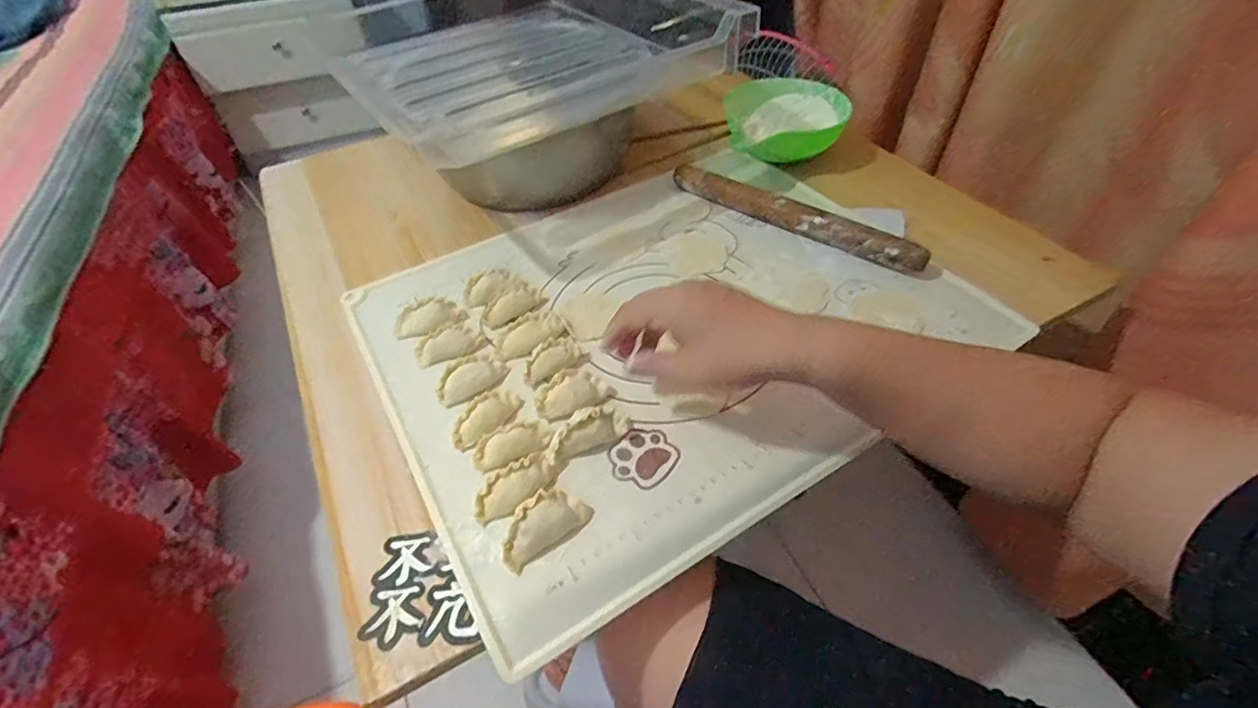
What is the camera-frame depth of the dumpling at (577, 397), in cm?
44.9
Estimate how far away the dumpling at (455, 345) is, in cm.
49.6
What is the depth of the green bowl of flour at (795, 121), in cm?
69.4
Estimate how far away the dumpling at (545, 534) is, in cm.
37.5
